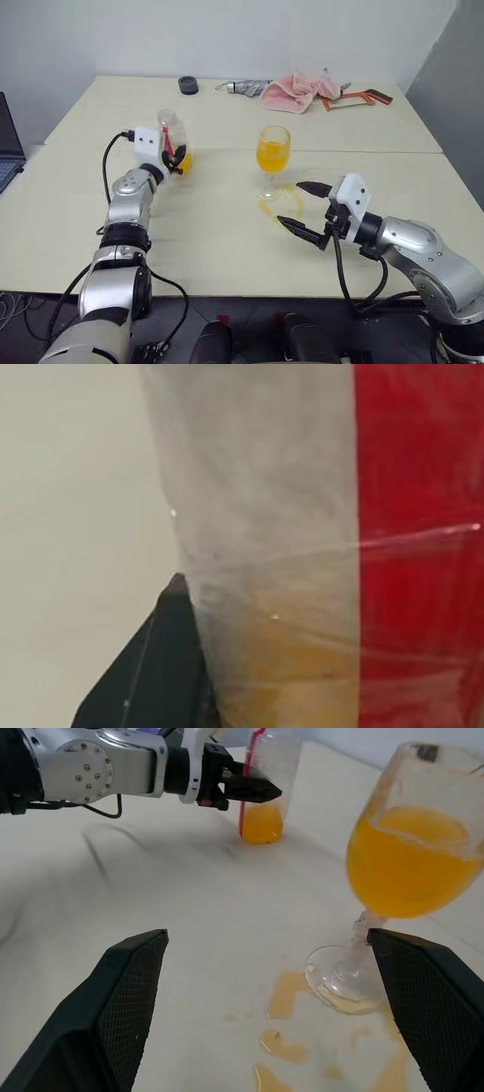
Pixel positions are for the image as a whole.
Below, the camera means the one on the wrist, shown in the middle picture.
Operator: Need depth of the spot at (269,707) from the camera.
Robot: 6.5 cm
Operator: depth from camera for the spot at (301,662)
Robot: 6.1 cm
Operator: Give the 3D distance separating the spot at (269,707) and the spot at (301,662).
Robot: 0.7 cm
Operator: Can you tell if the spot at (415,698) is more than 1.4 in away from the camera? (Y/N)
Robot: Y
